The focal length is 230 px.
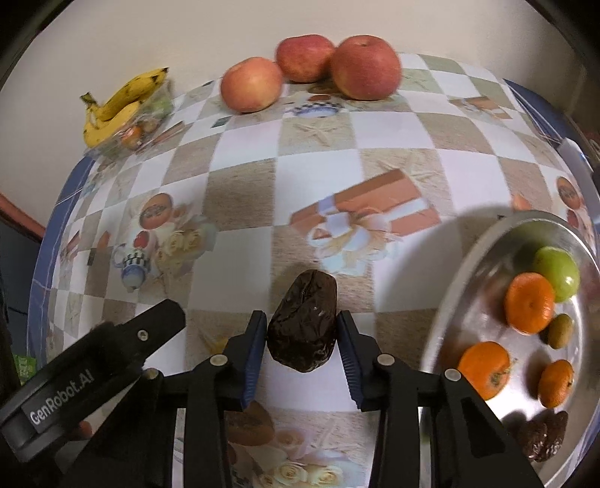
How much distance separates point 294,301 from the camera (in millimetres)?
112

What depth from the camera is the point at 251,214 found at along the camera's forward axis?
16.7cm

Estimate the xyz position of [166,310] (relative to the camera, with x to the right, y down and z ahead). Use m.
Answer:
(-0.068, 0.027, 0.102)

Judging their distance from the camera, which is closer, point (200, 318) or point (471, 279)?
point (471, 279)

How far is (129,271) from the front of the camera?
18.3 centimetres

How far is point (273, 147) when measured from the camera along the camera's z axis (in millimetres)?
182

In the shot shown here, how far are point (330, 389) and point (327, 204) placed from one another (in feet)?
0.391

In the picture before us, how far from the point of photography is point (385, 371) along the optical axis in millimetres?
69

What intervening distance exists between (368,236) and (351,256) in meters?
0.017

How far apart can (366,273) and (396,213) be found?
46 mm

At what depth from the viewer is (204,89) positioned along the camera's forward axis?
0.287 meters

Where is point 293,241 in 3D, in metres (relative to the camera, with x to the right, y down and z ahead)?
(-0.004, -0.011, 0.154)

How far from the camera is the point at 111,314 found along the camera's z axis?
172 millimetres

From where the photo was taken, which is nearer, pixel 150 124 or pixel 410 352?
pixel 410 352

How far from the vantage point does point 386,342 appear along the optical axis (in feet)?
0.399

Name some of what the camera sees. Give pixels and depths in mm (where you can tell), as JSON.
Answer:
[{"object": "green fruit", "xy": [558, 271]}, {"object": "dark brown date", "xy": [305, 319], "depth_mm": 103}, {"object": "metal plate", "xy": [481, 297], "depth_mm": 112}, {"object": "small olive-coloured fruit", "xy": [561, 330]}]

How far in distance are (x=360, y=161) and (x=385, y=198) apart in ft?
0.121

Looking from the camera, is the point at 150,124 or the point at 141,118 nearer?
the point at 141,118
